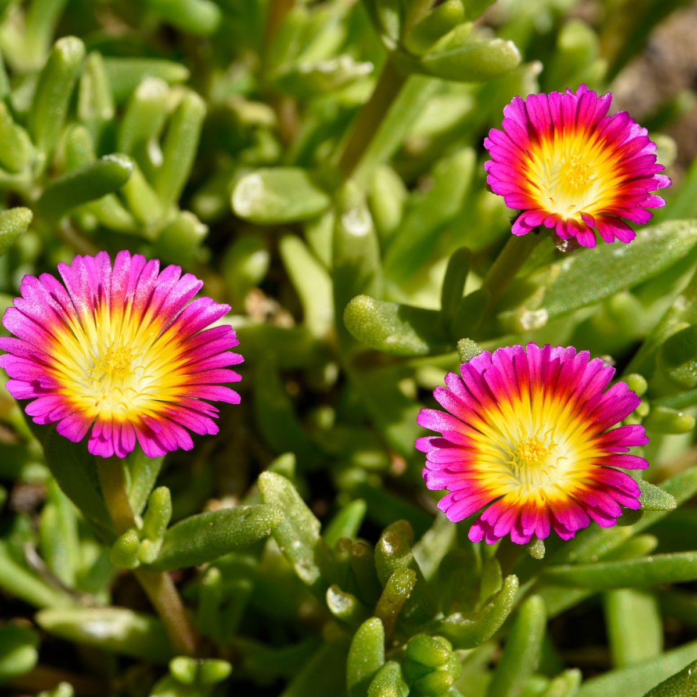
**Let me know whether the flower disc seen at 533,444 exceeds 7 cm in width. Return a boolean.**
False

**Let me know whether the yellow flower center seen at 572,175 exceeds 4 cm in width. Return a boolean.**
False

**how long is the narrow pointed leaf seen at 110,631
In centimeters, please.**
2.7 cm

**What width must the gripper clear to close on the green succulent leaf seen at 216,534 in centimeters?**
0.8 cm

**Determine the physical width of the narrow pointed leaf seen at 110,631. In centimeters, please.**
0.9 cm

